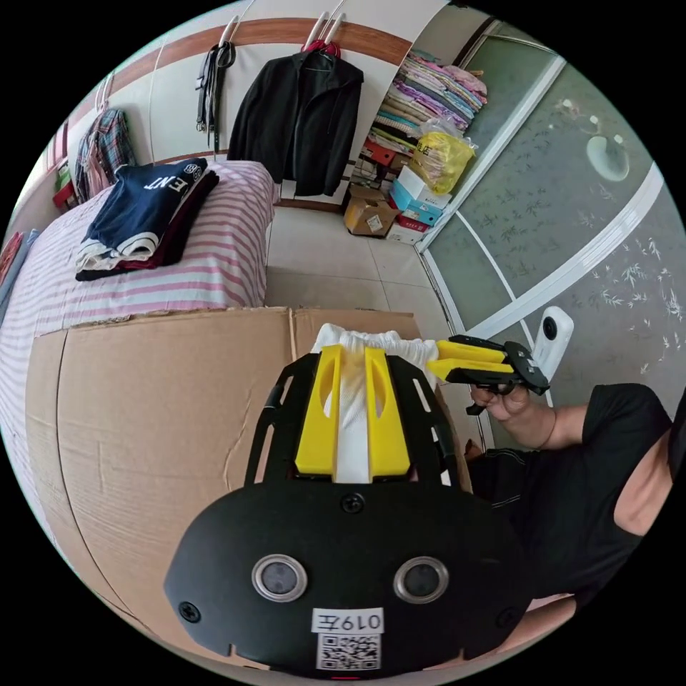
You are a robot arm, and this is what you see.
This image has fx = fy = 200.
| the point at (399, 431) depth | 73 mm. |
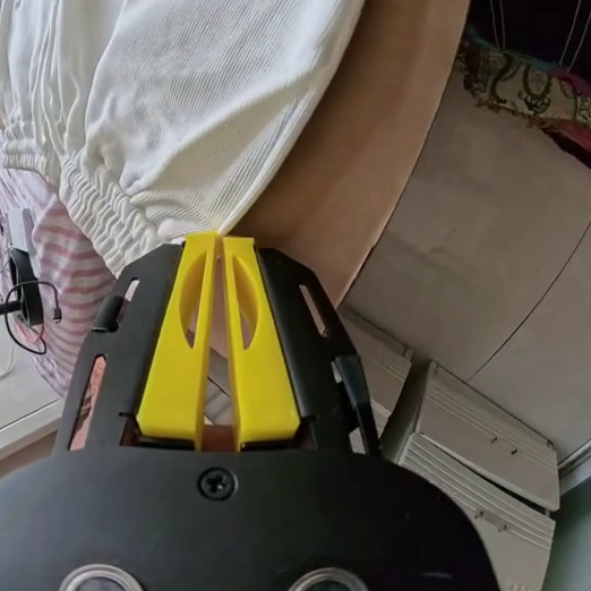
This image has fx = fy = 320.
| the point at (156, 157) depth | 211 mm. |
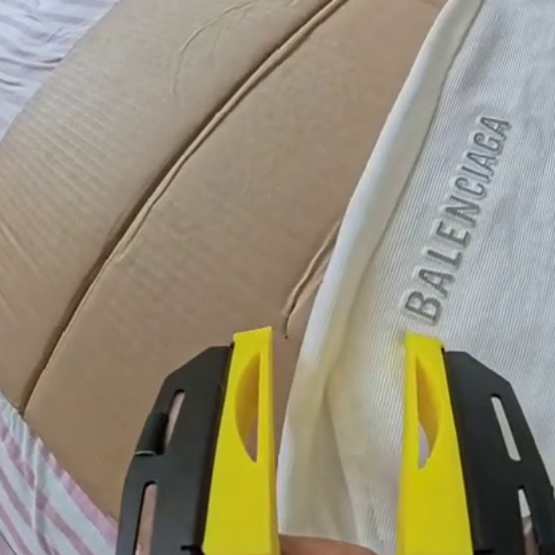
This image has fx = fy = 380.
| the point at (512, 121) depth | 254 mm. |
